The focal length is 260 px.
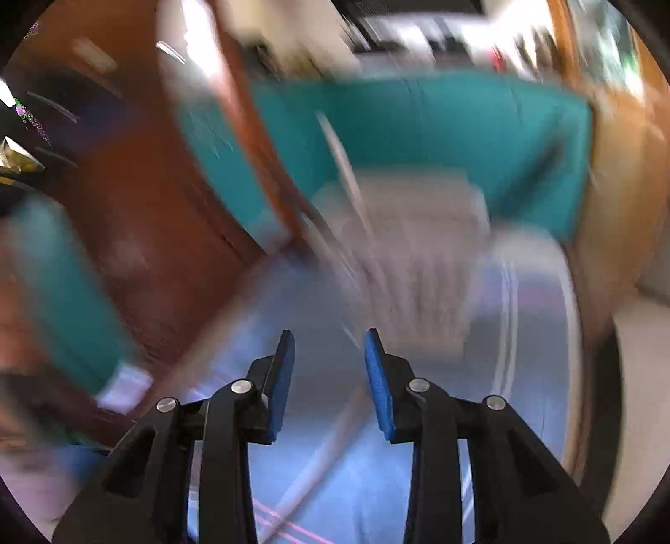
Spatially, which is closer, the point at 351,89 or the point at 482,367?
the point at 482,367

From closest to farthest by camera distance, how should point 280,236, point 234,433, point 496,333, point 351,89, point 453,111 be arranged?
1. point 234,433
2. point 496,333
3. point 280,236
4. point 453,111
5. point 351,89

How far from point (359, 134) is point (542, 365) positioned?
123.6cm

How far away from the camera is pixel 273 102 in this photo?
81.0cm

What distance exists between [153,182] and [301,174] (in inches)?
35.81

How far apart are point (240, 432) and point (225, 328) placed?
24.7 cm

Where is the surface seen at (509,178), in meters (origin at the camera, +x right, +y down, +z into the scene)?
(0.780, -0.415, 0.909)

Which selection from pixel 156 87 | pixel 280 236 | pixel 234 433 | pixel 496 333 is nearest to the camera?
pixel 234 433

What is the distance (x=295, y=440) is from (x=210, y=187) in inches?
11.40

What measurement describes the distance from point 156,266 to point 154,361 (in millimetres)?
100

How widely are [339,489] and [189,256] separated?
0.280 meters

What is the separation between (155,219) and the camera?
20.9 cm

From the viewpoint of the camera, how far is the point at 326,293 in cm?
38.0

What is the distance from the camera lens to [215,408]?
6.4 centimetres

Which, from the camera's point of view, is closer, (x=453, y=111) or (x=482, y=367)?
(x=482, y=367)

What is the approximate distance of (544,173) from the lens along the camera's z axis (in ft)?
2.591

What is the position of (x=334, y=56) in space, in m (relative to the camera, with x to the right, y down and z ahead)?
(0.001, -1.386, 1.238)

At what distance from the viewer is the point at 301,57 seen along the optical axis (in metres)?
1.232

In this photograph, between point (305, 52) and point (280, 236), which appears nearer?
point (280, 236)

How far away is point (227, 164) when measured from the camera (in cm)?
63.2

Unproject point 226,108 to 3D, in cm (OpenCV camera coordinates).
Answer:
(-14.4, -21.7, 27.3)

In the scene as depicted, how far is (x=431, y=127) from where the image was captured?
38.03 inches

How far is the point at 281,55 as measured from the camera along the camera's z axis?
3.709 ft
